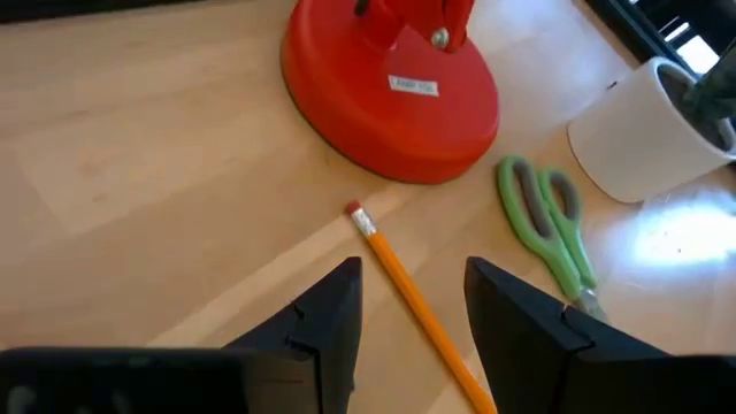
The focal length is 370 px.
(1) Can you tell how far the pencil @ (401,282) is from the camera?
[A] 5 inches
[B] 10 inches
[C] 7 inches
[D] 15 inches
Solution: [C] 7 inches
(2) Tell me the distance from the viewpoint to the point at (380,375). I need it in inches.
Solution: 6 inches
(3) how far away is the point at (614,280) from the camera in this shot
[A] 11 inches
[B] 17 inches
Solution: [A] 11 inches
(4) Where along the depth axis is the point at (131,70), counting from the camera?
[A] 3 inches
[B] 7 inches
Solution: [B] 7 inches
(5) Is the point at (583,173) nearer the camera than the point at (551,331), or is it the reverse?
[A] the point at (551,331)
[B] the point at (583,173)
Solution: [A] the point at (551,331)
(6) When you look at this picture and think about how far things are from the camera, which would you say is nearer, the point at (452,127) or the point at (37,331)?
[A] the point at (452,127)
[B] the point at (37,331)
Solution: [B] the point at (37,331)
